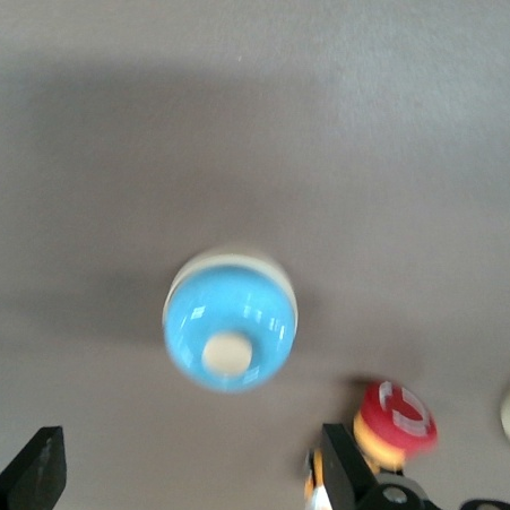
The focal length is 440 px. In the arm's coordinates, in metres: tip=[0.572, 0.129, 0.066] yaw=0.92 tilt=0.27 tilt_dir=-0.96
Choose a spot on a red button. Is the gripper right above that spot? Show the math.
Red button: pixel (397, 417)
Spot straight below the gripper: (202, 383)
Error right in the image ≈ 0.091 m
Error up in the image ≈ -0.024 m
Image right, in the arm's axes = (cos(yaw), sin(yaw)) = (cos(0.92), sin(0.92)) = (0.606, 0.796)
Image up, in the arm's axes = (-sin(yaw), cos(yaw)) = (-0.796, 0.606)
Move = error right × image right + error up × image up = 0.091 × (0.606, 0.796) + (-0.024) × (-0.796, 0.606) = (0.074, 0.058) m
Goal = tip + move = (0.572, 0.129) + (0.074, 0.058) = (0.646, 0.187) m
Length of the move = √(0.074² + 0.058²) = 0.094 m
Lined up (within 0.02 m)? 0.094 ≥ 0.02, so no
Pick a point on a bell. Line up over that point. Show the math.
Bell: pixel (228, 321)
Spot straight below the gripper: (202, 383)
Error right in the image ≈ 0.012 m
Error up in the image ≈ 0.032 m
Image right, in the arm's axes = (cos(yaw), sin(yaw)) = (cos(0.92), sin(0.92)) = (0.606, 0.796)
Image up, in the arm's axes = (-sin(yaw), cos(yaw)) = (-0.796, 0.606)
Move = error right × image right + error up × image up = 0.012 × (0.606, 0.796) + 0.032 × (-0.796, 0.606) = (-0.018, 0.029) m
Goal = tip + move = (0.572, 0.129) + (-0.018, 0.029) = (0.554, 0.158) m
Length of the move = √((-0.018)² + 0.029²) = 0.034 m
Lined up before the move (within 0.02 m)? 0.034 ≥ 0.02, so no
